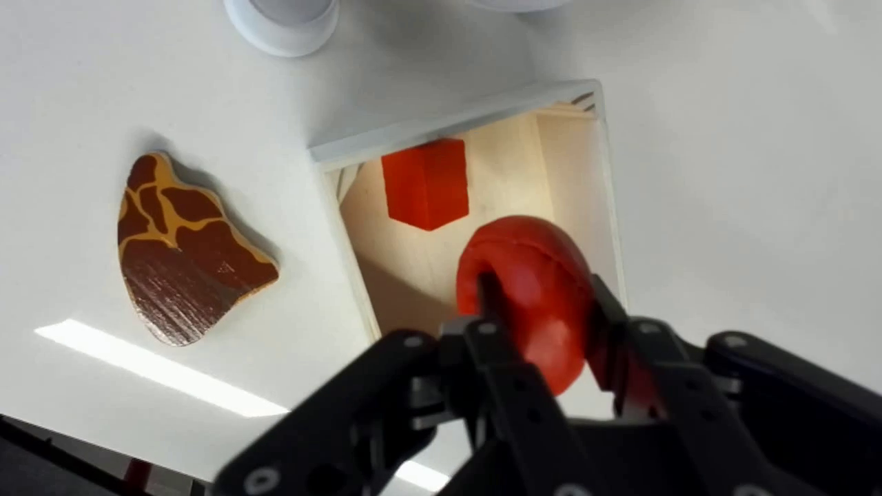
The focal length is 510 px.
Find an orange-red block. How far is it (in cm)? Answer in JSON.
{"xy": [424, 169], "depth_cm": 24.1}
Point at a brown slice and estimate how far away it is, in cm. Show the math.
Position in the image: (194, 267)
Endpoints: (124, 194), (225, 312)
Apparent size = sqrt((225 - 124)^2 + (312 - 194)^2) = 155 px
Real size: about 7.1 cm
Depth = focal length * real size / apparent size = 510 * 7.1 / 155 = 23.4 cm
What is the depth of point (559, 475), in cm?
7.2
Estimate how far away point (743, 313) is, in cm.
39.6
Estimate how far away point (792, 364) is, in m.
0.111
